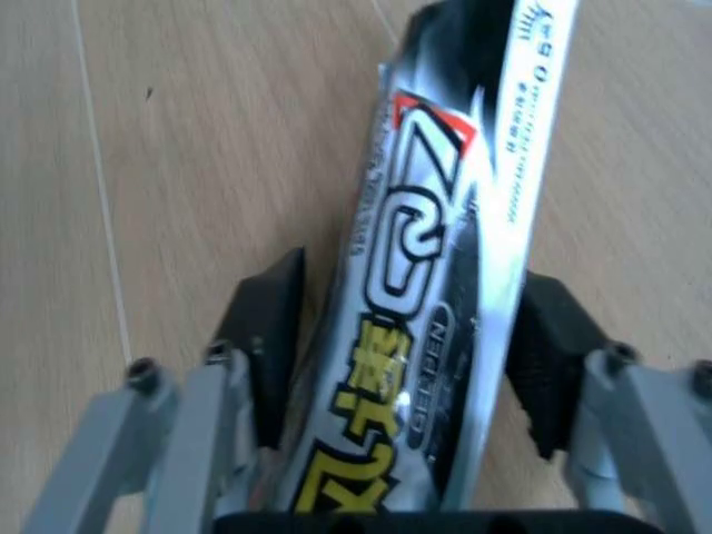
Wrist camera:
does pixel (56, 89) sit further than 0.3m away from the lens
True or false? false
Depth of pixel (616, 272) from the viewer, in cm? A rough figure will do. Roughly 14cm.
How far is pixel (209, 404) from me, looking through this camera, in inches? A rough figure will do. Looks like 3in.
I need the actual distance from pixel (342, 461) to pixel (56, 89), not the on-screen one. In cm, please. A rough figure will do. Looks like 21cm.
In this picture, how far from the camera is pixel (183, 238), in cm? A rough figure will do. I'd say 15cm.
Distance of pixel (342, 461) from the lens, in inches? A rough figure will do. Its depth is about 4in.
